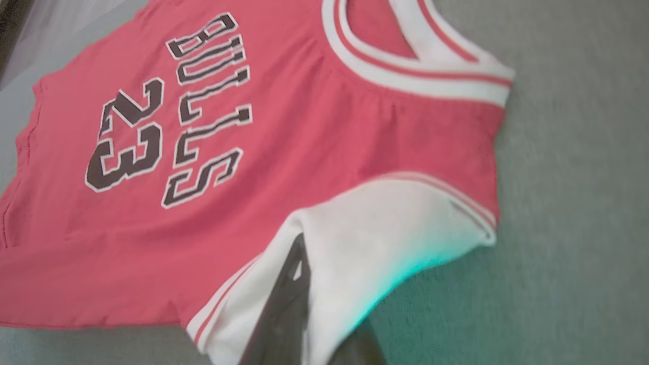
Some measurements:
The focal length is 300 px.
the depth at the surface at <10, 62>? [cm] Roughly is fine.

166 centimeters

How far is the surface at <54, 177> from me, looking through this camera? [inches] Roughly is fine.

10 inches

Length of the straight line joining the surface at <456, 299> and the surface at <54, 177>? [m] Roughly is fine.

0.35 meters

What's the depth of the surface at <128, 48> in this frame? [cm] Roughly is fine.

29 centimeters

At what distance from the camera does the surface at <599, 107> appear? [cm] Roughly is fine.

14 centimeters

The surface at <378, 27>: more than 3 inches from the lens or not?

yep

